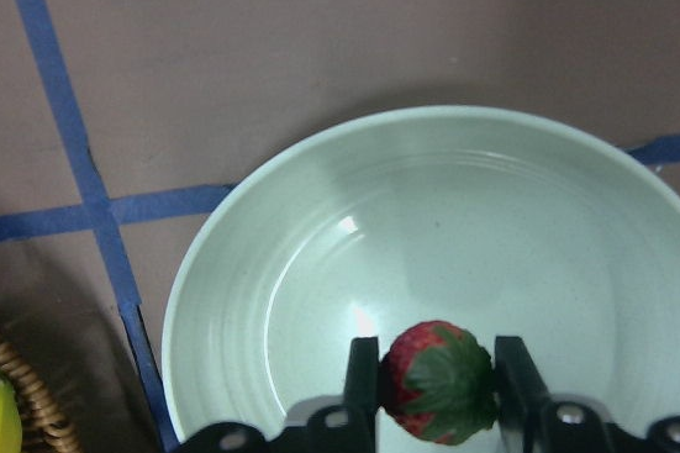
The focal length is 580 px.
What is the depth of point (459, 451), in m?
0.230
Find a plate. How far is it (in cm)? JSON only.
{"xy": [490, 221], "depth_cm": 19.9}
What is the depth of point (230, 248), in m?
0.192
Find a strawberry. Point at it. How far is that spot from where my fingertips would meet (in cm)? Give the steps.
Where the fingertips would meet: at (438, 372), depth: about 15.9 cm
Strawberry: at (438, 394), depth: about 14.5 cm
Forward = object depth - fingertip depth = 14.5 - 15.9 = -1.4 cm
Right of the fingertips: about -0.1 cm
Down from the fingertips: about 0.2 cm
Total distance = sqrt(forward^2 + right^2 + down^2) = sqrt((-1.4)^2 + (-0.1)^2 + 0.2^2) = 1.4 cm
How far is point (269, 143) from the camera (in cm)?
19.7
